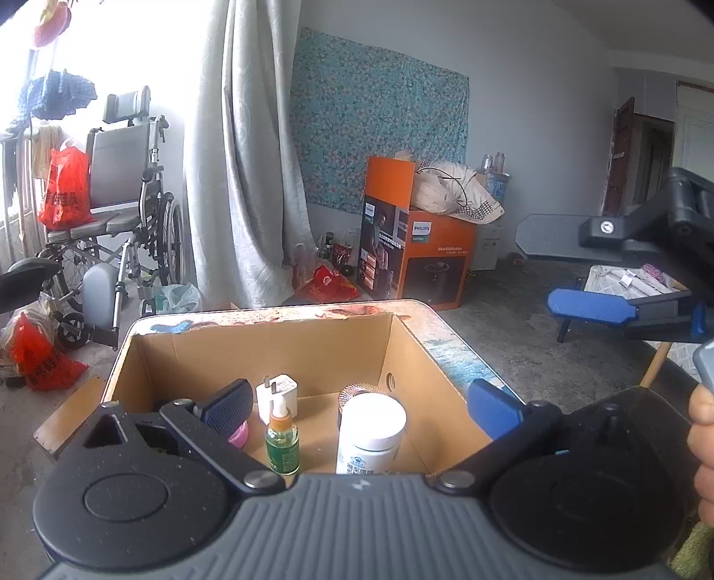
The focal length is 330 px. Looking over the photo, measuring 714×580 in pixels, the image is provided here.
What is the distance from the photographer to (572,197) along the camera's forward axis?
2.742 metres

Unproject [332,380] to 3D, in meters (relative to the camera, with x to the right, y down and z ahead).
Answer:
(-0.034, 0.099, 0.429)

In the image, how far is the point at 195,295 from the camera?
127.7cm

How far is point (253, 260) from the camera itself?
132.4cm

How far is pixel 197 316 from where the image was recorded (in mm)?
575

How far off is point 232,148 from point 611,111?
13.051 ft

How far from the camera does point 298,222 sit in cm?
147.1

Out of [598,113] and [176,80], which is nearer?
[176,80]

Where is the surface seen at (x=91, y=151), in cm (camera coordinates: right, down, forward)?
(-137.8, -79.1, 117.0)

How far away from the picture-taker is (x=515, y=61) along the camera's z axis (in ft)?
6.378

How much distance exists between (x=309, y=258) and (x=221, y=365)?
130.5cm

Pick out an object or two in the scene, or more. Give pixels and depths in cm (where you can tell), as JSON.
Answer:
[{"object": "patterned metallic lid", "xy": [353, 393]}, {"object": "white charger plug", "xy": [289, 388], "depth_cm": 36.7}, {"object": "wheelchair", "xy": [125, 232]}, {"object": "open cardboard box", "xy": [313, 357], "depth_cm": 40.4}, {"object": "green dropper bottle", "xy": [282, 440], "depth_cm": 29.0}, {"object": "pink lid", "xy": [239, 437]}]

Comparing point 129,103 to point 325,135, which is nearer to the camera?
point 129,103

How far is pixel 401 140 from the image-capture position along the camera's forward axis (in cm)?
200.9

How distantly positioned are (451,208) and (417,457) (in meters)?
1.316

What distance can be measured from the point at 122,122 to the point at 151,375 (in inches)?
71.09

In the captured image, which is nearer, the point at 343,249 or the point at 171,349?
the point at 171,349

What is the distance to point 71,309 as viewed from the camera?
3.740ft
